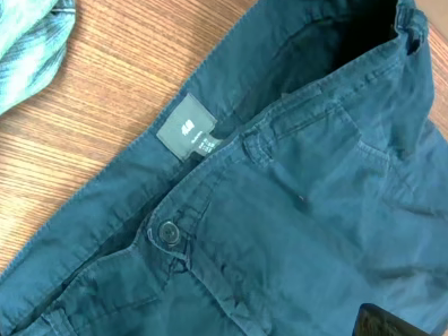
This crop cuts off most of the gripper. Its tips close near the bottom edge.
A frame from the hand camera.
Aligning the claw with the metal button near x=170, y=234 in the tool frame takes 0.006 m left and 0.059 m down.
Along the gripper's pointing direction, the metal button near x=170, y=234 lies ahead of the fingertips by 0.135 m.
